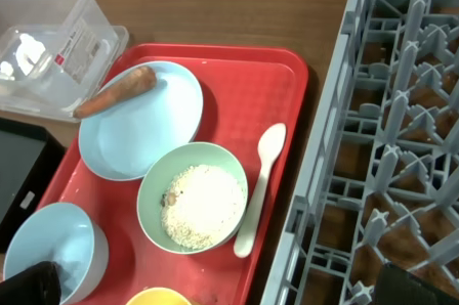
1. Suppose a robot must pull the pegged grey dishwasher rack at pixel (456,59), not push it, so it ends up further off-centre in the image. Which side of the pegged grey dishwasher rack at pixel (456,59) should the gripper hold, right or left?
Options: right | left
right
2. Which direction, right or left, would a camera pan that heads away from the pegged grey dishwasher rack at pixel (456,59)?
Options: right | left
left
